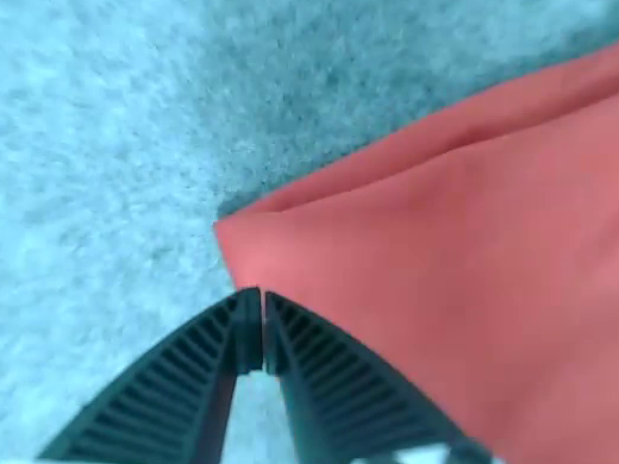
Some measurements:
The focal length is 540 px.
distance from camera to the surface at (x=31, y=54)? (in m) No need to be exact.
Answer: Its depth is about 0.16 m.
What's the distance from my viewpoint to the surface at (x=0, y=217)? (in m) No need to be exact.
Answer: 0.17 m, roughly.
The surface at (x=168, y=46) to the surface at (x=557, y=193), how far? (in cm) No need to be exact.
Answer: About 12 cm apart.
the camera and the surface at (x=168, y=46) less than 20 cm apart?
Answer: Yes
